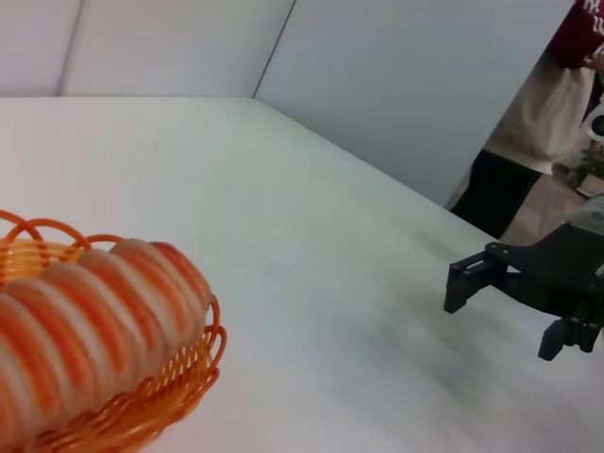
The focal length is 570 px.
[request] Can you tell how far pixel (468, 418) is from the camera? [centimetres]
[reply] 38 centimetres.
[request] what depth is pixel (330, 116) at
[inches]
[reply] 34 inches.
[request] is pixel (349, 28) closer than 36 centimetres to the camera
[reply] No.
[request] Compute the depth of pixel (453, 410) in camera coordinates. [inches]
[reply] 15 inches.
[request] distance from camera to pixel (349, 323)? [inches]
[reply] 17 inches.
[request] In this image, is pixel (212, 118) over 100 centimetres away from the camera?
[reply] No.
